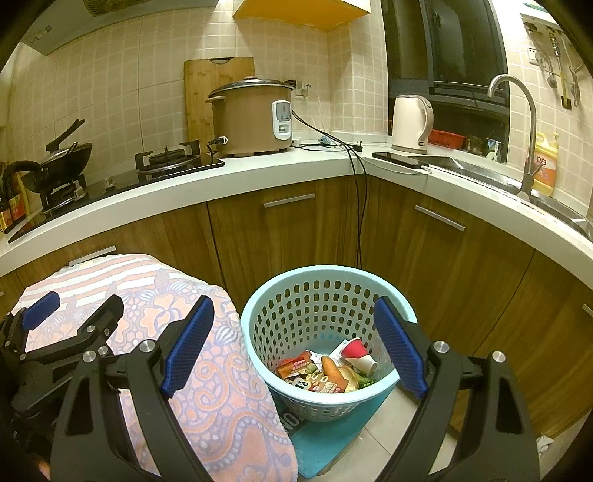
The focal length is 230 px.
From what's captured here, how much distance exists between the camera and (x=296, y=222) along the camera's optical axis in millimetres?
605

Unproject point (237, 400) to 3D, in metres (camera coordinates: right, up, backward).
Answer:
(-0.056, -0.153, -0.177)

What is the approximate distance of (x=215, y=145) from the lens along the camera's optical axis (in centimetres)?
64.9

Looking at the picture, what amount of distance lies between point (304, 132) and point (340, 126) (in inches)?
8.25

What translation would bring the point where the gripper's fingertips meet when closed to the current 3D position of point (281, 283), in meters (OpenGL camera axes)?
(-0.027, -0.038, -0.279)

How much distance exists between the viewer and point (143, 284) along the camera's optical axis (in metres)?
0.302

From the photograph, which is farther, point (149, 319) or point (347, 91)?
point (347, 91)

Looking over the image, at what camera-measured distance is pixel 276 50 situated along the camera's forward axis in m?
0.819

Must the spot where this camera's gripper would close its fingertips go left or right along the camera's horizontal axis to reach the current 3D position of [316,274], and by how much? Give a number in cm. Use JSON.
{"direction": "right", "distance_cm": 3.8}

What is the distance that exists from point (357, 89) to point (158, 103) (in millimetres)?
929

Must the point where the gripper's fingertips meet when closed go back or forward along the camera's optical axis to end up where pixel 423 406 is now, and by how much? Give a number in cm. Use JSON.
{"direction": "back", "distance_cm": 8.3}

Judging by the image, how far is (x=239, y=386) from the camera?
0.191m

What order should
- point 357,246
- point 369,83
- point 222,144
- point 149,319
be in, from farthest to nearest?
1. point 369,83
2. point 357,246
3. point 222,144
4. point 149,319

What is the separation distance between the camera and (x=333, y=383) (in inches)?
12.46

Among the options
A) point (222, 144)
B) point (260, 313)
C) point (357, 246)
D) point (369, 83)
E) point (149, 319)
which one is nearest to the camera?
point (149, 319)

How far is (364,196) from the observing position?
2.096 ft

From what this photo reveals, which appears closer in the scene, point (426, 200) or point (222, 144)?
point (426, 200)

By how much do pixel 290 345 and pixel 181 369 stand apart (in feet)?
1.445

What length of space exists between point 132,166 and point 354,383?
1.072m

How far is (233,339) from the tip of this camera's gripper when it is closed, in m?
0.155

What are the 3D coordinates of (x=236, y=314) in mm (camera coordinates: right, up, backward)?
(-80, -99, -291)

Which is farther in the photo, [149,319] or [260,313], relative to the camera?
[260,313]

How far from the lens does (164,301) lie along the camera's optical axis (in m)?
0.277

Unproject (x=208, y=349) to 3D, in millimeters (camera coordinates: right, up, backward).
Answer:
(-97, -120, -223)

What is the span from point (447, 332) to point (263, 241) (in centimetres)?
56.7

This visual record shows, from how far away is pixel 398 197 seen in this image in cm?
55.3

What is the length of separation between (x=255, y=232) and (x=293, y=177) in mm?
162
